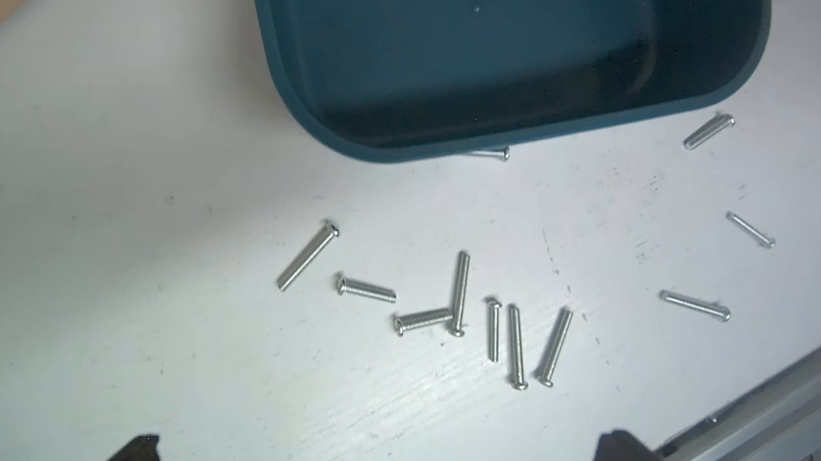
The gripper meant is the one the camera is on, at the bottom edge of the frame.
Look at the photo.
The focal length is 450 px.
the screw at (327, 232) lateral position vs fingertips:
left 3.1 centimeters
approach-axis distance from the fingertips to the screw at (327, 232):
14.9 centimeters
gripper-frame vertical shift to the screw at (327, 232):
down 3.7 centimeters
